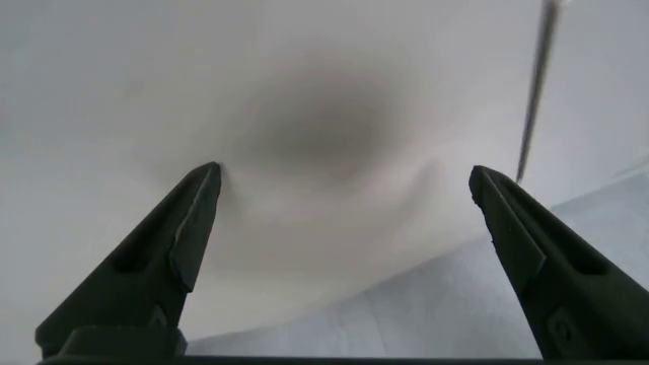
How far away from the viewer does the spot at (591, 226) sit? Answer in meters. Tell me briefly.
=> About 0.500m from the camera.
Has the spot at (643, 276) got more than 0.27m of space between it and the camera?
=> yes
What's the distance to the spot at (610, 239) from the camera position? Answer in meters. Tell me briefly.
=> Somewhere near 0.485m.
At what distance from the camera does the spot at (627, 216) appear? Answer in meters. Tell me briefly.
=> Approximately 0.485m.
